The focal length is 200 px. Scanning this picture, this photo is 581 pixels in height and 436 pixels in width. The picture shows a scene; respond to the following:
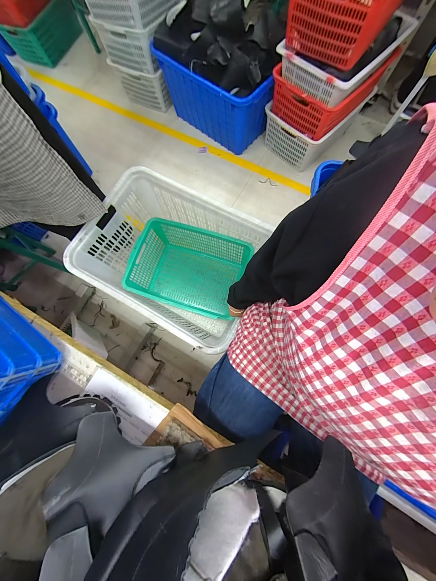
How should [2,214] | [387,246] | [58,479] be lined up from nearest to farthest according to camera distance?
[387,246], [58,479], [2,214]

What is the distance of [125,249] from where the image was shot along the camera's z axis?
117.2cm

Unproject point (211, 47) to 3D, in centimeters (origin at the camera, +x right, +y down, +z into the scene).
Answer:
(-3.5, -124.8, 104.2)

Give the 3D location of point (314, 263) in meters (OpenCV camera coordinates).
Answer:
(0.097, -0.027, 0.204)

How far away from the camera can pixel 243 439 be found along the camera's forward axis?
0.441 meters

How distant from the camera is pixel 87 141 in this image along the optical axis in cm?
135.9

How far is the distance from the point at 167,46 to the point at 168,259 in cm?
117.9

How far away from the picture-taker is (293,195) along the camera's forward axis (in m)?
1.318

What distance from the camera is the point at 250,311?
1.834ft

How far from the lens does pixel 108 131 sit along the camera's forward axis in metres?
1.449

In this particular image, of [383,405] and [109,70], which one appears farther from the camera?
[109,70]

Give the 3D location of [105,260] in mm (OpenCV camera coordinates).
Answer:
(-590, -157, 1061)

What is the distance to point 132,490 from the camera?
0.982 ft

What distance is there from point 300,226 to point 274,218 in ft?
3.807

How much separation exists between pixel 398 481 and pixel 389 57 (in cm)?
170.3

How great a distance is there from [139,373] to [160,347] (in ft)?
0.601

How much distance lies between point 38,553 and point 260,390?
408 millimetres

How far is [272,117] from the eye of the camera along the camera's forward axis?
1.194m

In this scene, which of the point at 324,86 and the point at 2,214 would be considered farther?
the point at 324,86

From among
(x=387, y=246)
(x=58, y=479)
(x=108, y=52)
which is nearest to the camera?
(x=387, y=246)

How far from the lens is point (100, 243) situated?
0.993 meters

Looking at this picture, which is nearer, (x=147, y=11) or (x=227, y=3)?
(x=227, y=3)

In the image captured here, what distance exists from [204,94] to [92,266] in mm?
1134
